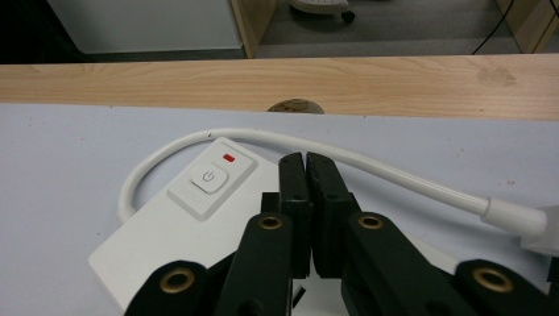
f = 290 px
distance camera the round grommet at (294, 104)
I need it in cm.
Roughly 23.4cm
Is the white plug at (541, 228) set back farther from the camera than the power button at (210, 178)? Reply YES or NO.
NO
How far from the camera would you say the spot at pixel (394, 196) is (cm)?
Roughly 14.1cm
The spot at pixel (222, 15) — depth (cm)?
Roughly 125.6cm
